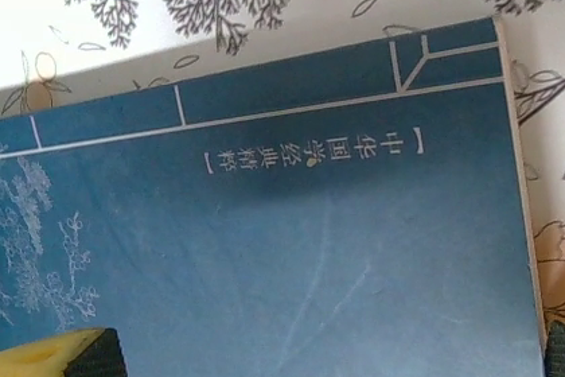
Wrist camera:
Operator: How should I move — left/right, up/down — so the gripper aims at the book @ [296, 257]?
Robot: 0.7cm to the left and 0.5cm up
